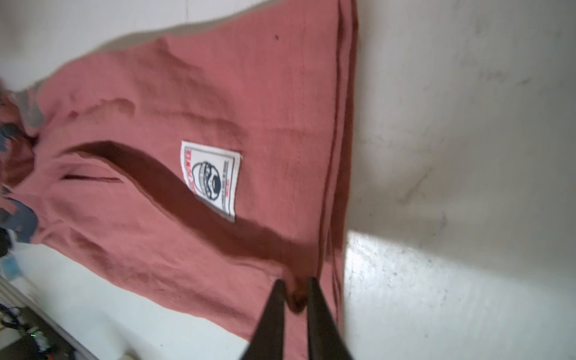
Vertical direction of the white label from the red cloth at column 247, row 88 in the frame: down
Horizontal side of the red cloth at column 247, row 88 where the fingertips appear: right
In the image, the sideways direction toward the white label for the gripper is left.
